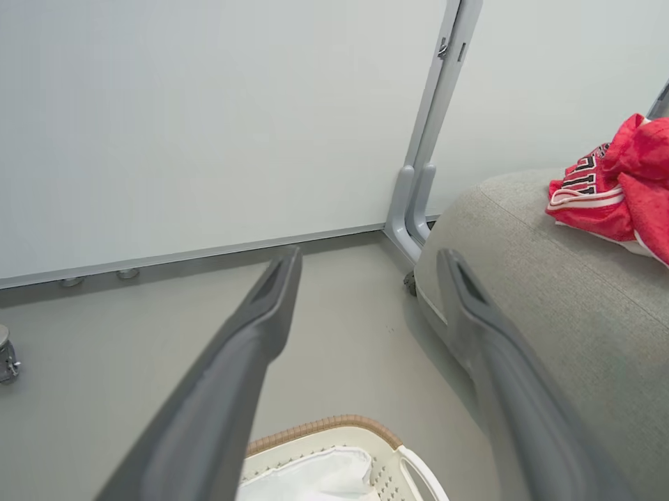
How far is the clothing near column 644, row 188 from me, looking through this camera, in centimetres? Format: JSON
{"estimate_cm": 34.8}
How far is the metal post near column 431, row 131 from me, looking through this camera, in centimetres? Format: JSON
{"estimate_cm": 77.4}
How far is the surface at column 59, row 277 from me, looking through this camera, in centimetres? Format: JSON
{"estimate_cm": 63.2}
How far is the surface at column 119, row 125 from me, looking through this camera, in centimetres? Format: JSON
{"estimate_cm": 53.0}
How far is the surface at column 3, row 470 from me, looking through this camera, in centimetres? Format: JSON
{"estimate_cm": 42.1}
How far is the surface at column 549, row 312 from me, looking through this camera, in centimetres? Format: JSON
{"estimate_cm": 40.6}
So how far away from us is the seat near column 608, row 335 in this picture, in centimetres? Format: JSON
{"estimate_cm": 35.1}
